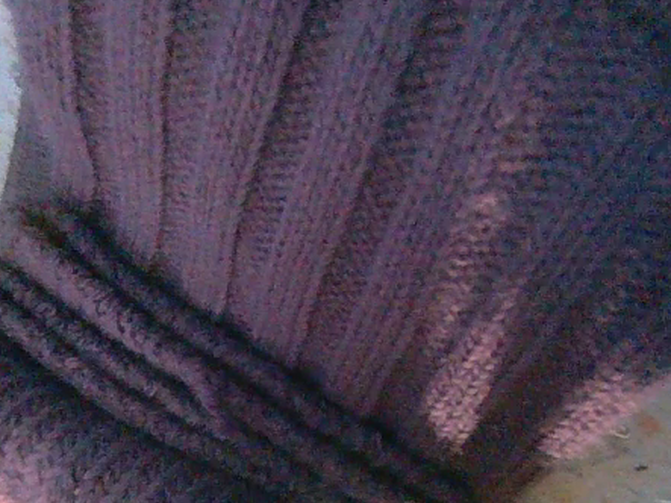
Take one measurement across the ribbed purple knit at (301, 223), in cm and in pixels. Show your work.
Real size ≈ 8.4 cm
Endpoints: (16, 34), (606, 427)
Size in pixels = √((606 − 16)² + (427 − 34)²) = 709 px
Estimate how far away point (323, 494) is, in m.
0.08
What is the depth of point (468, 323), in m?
0.07
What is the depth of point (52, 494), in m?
0.07
